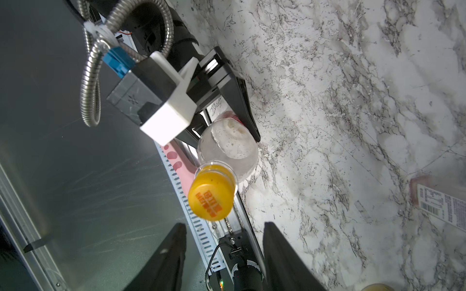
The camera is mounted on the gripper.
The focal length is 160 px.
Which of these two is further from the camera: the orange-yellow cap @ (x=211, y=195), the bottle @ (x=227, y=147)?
the bottle
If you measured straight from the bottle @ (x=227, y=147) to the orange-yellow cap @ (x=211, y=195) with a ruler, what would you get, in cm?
6 cm
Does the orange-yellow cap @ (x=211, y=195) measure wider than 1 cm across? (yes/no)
yes
